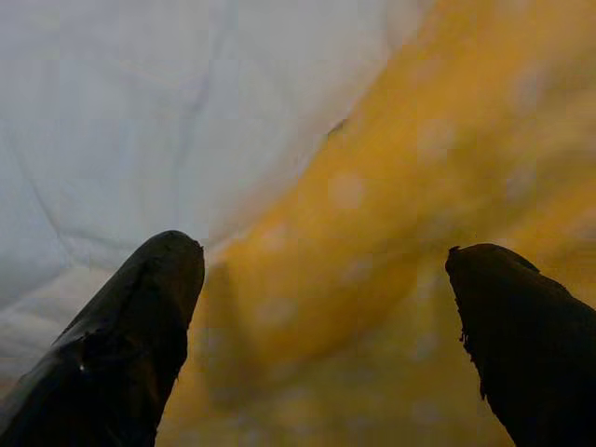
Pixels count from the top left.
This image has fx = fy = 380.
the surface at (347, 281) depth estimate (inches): 5.0
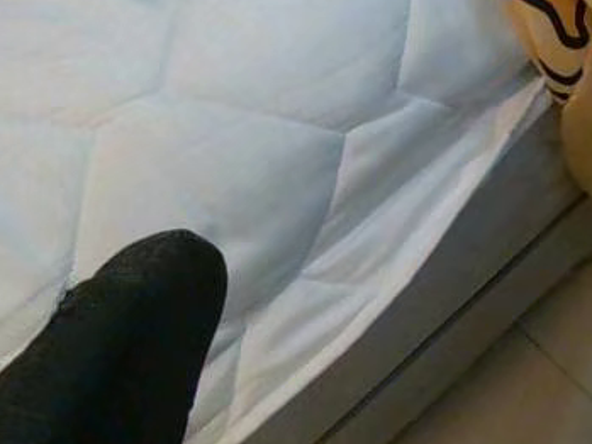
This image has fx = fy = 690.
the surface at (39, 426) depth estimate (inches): 2.5
